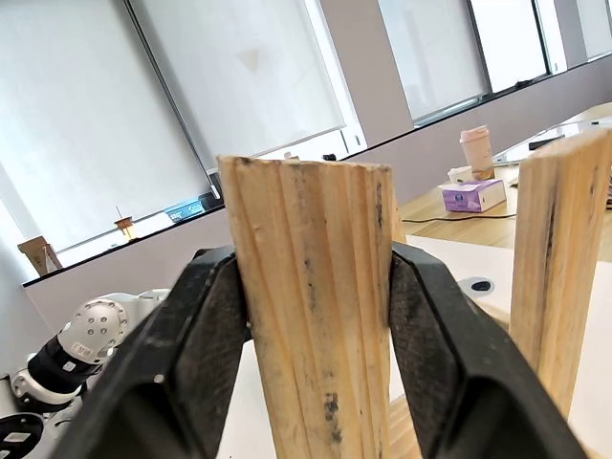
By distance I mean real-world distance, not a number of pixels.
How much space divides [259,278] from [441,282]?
4.5 cm

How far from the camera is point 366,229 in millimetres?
78

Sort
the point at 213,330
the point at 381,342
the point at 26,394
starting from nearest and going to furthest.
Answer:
the point at 213,330 → the point at 381,342 → the point at 26,394

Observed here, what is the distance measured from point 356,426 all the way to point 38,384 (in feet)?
1.186

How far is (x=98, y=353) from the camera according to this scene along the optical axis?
308mm

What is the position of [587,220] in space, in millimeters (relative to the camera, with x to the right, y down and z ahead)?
(101, -7, 105)

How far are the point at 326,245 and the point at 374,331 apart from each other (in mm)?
31

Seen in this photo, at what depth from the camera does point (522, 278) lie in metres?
0.114

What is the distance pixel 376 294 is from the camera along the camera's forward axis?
83 millimetres

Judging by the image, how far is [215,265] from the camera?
7.3 centimetres

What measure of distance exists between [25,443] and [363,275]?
15.57 inches

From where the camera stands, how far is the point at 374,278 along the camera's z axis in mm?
82

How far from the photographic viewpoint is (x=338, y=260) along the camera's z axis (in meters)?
0.077

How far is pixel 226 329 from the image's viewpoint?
7.1 cm

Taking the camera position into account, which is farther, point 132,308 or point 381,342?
point 132,308

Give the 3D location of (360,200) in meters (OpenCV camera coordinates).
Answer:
(0.013, -0.010, 0.076)

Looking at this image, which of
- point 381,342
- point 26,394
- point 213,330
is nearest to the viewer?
point 213,330

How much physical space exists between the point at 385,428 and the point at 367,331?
0.041m

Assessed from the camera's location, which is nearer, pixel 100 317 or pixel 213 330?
pixel 213 330

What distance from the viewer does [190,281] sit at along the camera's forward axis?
0.225 ft

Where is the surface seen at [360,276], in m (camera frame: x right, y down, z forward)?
(0.014, 0.010, 0.080)
